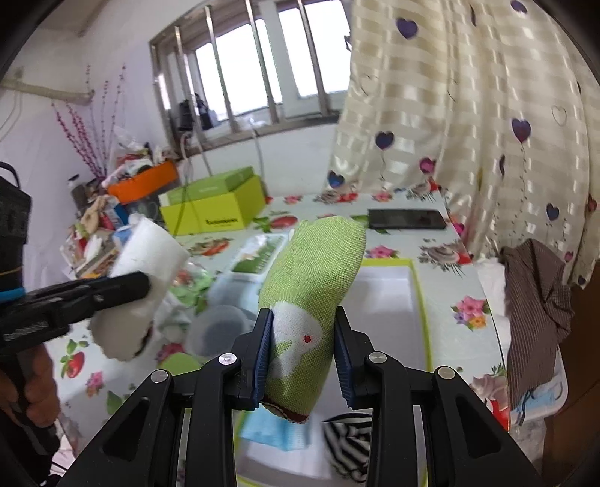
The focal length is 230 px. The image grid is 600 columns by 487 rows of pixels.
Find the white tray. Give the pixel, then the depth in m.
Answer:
(390, 300), 0.275 m

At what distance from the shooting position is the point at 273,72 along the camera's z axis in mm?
527

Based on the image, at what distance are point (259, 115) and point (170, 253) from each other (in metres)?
0.637

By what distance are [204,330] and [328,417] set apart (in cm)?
15.0

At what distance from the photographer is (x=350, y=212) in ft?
1.684

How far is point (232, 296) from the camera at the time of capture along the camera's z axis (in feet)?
0.863

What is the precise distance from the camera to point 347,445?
0.134m

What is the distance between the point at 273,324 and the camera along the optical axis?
0.106m

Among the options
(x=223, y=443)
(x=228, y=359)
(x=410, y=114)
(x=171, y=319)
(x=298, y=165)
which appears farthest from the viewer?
(x=298, y=165)

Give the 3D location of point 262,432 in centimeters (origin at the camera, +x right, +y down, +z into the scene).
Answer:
(-2.9, 14.2, 14.2)

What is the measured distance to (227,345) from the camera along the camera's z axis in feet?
0.646

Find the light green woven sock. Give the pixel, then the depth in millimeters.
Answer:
(315, 277), 113 millimeters

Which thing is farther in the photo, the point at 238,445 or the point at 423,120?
the point at 423,120

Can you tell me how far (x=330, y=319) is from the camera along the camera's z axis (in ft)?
0.347

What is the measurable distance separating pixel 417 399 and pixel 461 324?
0.220 meters

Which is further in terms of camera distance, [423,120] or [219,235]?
[219,235]

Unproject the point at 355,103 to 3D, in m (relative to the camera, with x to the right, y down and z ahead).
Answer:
(0.130, -0.352, 0.440)

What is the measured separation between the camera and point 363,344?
8.7 centimetres

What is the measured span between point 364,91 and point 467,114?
0.249m
